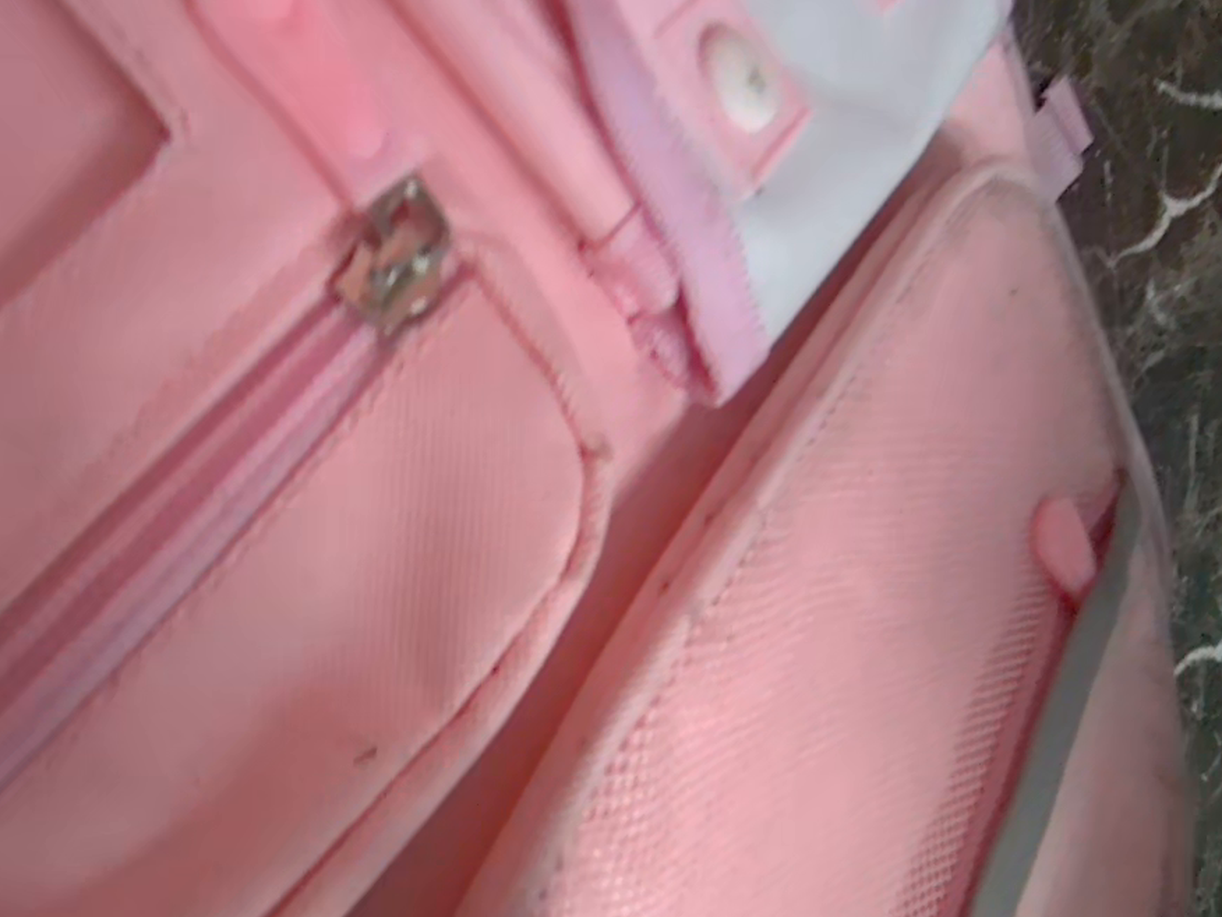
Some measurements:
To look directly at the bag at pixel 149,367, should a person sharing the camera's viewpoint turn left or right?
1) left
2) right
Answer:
1)
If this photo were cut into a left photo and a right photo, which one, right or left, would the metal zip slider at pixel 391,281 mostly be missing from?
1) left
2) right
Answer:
2)
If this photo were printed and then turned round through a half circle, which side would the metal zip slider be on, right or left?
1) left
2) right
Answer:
2)
